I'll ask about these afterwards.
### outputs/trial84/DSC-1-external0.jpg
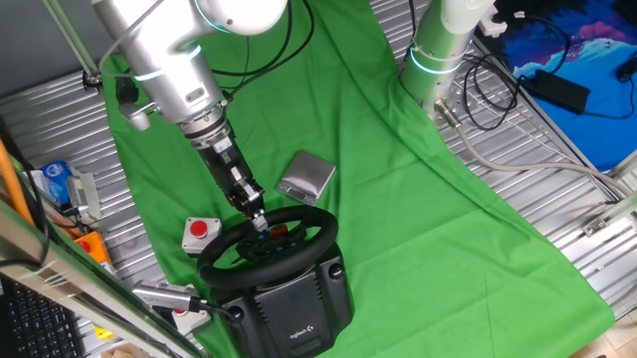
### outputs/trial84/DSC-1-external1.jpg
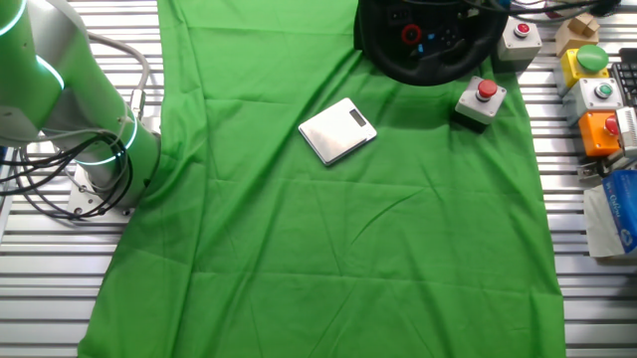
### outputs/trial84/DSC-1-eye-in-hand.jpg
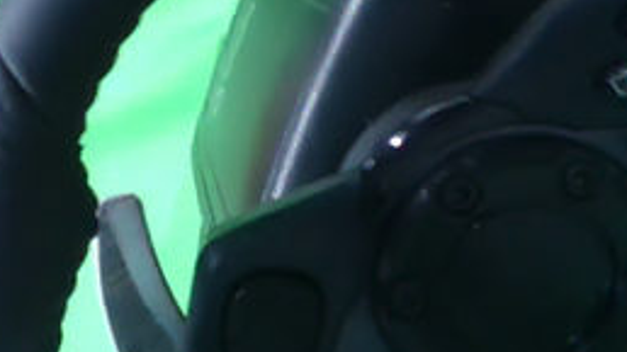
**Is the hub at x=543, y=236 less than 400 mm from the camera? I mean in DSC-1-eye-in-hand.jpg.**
yes

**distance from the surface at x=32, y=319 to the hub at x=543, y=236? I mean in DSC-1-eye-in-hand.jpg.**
around 120 mm

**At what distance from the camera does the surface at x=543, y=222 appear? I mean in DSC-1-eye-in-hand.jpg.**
around 268 mm

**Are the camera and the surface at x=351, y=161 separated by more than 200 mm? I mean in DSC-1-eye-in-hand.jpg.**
yes

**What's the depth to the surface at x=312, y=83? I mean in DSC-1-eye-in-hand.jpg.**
around 326 mm

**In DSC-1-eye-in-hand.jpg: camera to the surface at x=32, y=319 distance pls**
around 241 mm

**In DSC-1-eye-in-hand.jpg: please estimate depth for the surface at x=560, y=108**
around 264 mm

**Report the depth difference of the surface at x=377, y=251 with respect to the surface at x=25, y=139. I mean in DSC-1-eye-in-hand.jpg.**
around 41 mm

